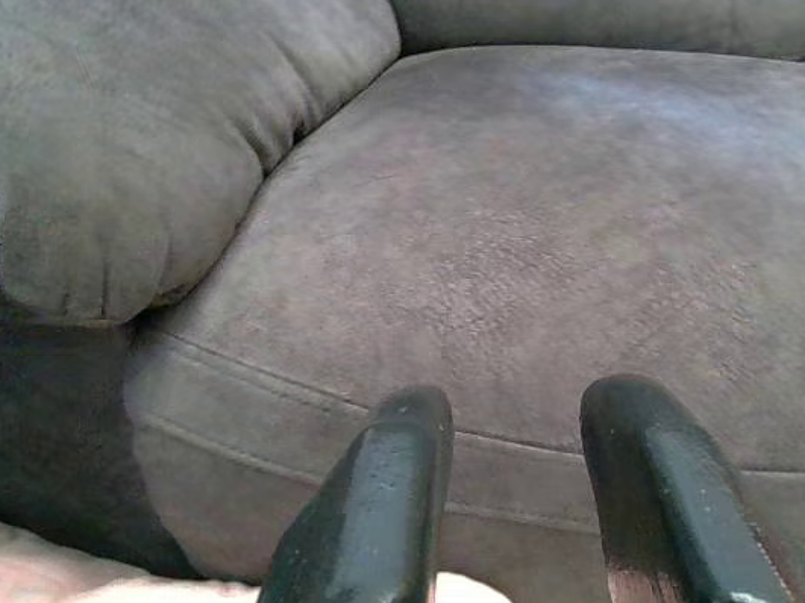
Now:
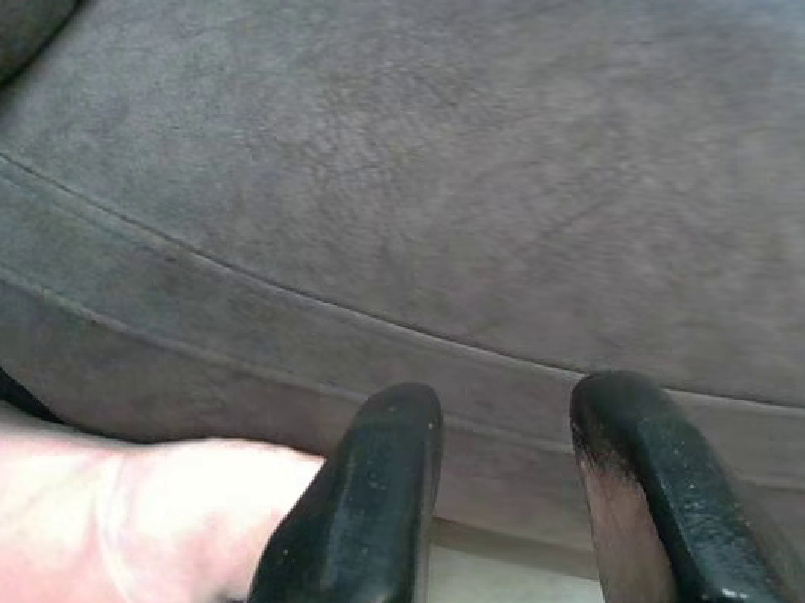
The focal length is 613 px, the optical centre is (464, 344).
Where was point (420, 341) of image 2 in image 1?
[533, 454]
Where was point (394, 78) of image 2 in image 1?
[486, 252]
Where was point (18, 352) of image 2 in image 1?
[184, 506]
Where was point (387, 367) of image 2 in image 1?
[506, 480]
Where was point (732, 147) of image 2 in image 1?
[758, 271]
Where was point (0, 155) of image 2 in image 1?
[191, 344]
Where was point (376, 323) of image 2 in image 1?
[496, 443]
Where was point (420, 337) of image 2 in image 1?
[533, 450]
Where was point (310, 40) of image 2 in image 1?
[416, 232]
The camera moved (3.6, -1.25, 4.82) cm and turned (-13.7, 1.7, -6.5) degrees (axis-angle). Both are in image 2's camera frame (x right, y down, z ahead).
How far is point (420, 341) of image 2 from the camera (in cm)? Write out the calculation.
Same point in image 1: (533, 454)
Lens distortion: small
With the camera's turn undone = (533, 454) rotated by (13.7, -1.7, 6.5) degrees = (509, 312)
Parallax in x = 509 - 420 = 89 px
Pixels from centre = 509 - 464 = 45 px
Depth = (focal length · move right - pixels from centre · move ahead) / parallax = (613 · 3.6 - 45 · 4.82) / 89 = (2206.8 - 216.9) / 89 = 1989.9 / 89 = 22.4 cm
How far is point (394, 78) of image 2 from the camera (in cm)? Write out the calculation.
Same point in image 1: (486, 252)
Lens distortion: small
With the camera's turn undone = (486, 252) rotated by (13.7, -1.7, 6.5) degrees = (488, 96)
Parallax in x = 488 - 394 = 94 px
Pixels from centre = 488 - 464 = 24 px
Depth = (focal length · move right - pixels from centre · move ahead) / parallax = (613 · 3.6 - 24 · 4.82) / 94 = (2206.8 - 115.68) / 94 = 2091.12 / 94 = 22.2 cm
